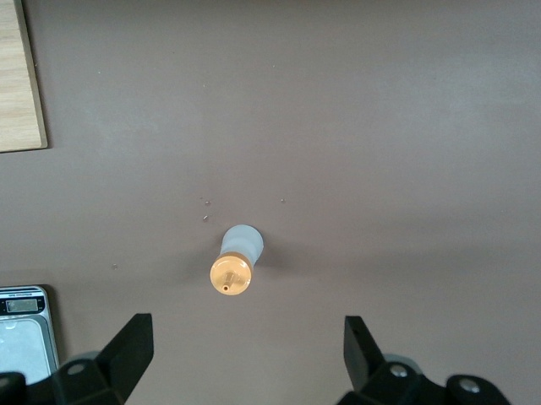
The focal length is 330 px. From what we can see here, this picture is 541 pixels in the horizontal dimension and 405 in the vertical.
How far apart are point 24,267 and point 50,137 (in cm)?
24.6

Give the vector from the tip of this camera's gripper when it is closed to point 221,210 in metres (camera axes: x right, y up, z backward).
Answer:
(-0.079, 0.048, -0.406)

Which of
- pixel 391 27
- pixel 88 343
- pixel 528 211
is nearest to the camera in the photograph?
pixel 391 27

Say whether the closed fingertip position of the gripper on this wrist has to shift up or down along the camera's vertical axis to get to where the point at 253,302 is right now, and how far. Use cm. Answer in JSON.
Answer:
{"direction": "down", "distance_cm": 11.9}

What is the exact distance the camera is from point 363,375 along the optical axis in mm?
121

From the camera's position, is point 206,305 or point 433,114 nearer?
point 433,114

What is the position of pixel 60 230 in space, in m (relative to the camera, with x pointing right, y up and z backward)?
(-0.381, -0.048, -0.582)

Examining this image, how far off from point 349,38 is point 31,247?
66.4cm

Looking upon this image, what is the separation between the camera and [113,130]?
556mm

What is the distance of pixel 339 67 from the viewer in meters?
0.533

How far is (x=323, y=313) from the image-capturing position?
0.592 m

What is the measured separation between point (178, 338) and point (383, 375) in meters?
0.579

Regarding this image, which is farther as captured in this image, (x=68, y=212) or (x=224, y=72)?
(x=68, y=212)

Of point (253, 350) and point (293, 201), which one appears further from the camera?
point (253, 350)

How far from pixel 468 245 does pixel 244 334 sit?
1.411 ft

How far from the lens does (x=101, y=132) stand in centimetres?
55.7

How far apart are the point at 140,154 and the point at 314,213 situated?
31.7 centimetres

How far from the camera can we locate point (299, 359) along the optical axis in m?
0.606

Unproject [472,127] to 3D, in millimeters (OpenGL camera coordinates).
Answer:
(334, 127, -541)

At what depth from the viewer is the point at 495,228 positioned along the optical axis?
1.848 ft

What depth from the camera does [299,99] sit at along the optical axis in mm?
541

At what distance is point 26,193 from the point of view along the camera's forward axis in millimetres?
575

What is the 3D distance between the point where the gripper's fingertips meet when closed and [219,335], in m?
0.484

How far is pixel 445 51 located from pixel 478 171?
0.676 feet

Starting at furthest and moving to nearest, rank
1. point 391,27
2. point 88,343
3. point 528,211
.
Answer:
point 88,343 > point 528,211 > point 391,27

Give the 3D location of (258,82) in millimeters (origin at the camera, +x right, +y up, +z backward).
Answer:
(-24, 201, -539)

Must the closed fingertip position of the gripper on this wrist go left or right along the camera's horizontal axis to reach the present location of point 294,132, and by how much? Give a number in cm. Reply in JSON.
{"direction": "right", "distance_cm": 4.8}
